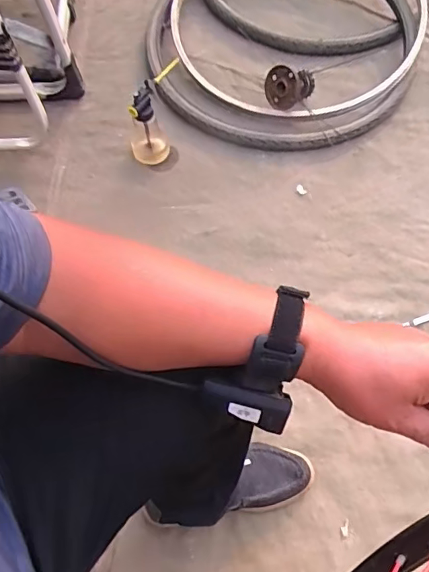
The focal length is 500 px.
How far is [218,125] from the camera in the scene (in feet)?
3.730

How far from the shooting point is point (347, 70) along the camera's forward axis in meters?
1.148

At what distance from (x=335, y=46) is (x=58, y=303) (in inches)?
42.66

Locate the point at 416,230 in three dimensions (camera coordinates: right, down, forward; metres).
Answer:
(0.407, -0.108, 0.986)

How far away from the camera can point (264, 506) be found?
74.1cm

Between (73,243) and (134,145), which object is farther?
(134,145)

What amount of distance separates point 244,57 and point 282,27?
16.3 cm

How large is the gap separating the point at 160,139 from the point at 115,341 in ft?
2.772

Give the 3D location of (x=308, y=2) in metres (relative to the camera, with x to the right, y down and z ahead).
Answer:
(0.237, -0.689, 1.293)

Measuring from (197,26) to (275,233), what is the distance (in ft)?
2.124

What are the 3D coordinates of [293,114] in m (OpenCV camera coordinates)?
(0.175, -0.367, 1.116)

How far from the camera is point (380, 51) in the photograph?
1155 millimetres

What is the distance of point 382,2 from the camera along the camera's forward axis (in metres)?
1.289

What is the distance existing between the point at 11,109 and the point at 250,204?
0.599 meters

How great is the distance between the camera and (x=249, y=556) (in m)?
0.734

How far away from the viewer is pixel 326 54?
3.867 ft

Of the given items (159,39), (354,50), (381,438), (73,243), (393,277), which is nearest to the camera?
(73,243)

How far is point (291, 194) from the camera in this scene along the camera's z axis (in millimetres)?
1054

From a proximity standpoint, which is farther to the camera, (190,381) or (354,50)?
(354,50)

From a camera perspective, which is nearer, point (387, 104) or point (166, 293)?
point (166, 293)

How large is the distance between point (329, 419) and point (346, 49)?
84.4 cm

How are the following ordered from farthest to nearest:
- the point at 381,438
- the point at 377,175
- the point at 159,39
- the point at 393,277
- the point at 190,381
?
the point at 159,39 → the point at 377,175 → the point at 393,277 → the point at 381,438 → the point at 190,381

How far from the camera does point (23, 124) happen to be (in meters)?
1.196
